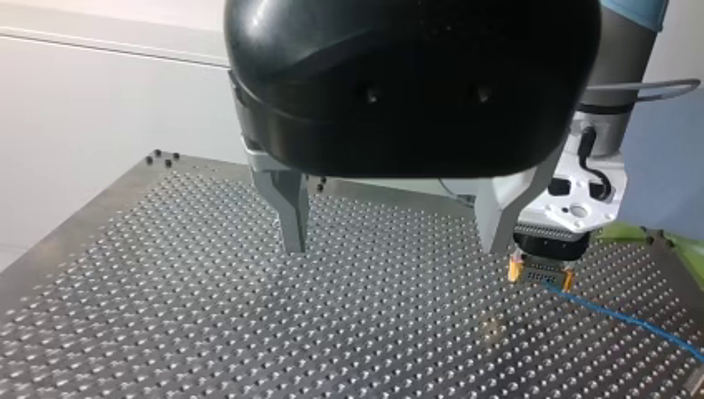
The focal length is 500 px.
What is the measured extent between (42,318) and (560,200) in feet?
1.597

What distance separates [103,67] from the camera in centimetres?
124.6

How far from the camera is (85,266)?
0.556 meters

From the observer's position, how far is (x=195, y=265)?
580mm

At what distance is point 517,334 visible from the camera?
0.541 meters

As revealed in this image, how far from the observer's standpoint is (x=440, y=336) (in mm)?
525

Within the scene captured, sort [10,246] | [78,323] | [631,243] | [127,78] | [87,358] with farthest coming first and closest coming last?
[10,246] > [127,78] > [631,243] > [78,323] > [87,358]

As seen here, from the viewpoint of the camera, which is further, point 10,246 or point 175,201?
point 10,246

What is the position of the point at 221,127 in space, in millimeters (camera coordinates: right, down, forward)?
(-338, -218, 1254)

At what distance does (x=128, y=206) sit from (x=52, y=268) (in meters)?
0.143

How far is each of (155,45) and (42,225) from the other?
77.7 centimetres

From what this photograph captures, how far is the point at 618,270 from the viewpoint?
67.6 cm

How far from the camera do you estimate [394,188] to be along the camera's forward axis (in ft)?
2.655

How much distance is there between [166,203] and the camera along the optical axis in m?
0.691

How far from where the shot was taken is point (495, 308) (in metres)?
0.575

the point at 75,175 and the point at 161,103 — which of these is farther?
the point at 75,175

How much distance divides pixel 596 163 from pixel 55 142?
1431 millimetres

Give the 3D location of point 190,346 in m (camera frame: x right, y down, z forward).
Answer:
(-0.157, 0.123, 0.475)

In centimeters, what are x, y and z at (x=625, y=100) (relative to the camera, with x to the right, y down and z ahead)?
(22.2, -9.5, 42.1)

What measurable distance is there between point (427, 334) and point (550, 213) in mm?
189

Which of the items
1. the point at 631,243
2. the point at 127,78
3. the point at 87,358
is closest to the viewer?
the point at 87,358

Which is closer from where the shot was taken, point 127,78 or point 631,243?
point 631,243

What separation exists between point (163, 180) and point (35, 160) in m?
0.967
